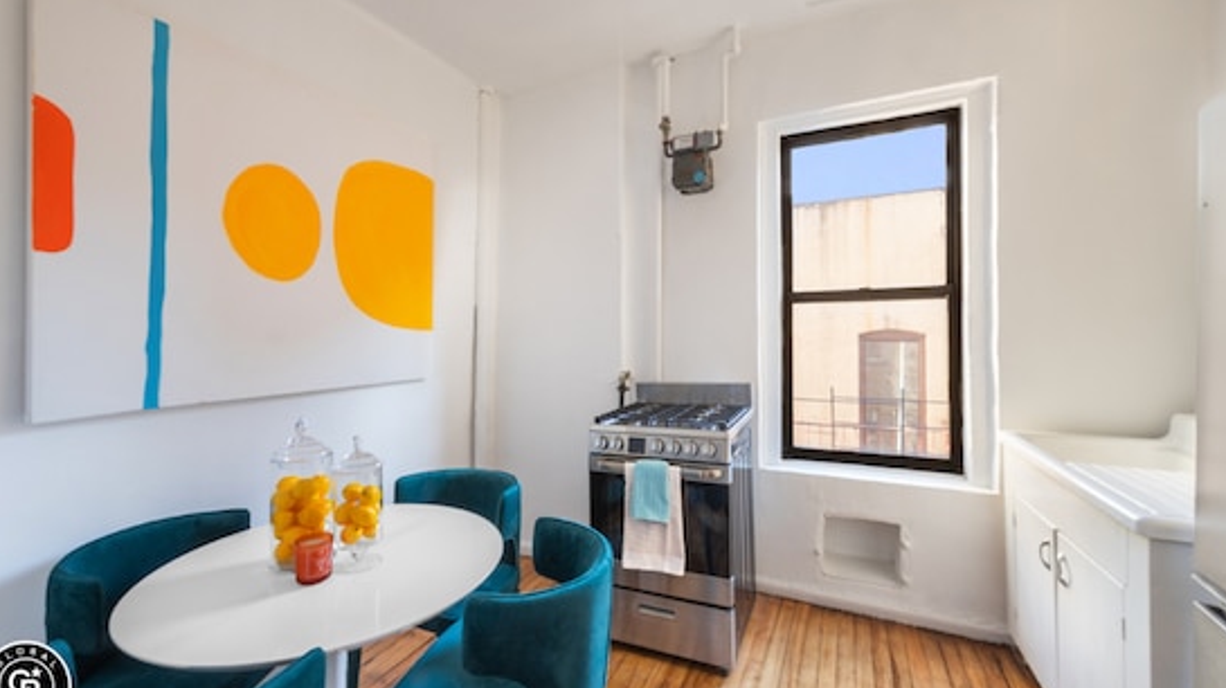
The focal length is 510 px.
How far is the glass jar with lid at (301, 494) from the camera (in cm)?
130.7
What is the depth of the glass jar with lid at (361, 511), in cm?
138.3
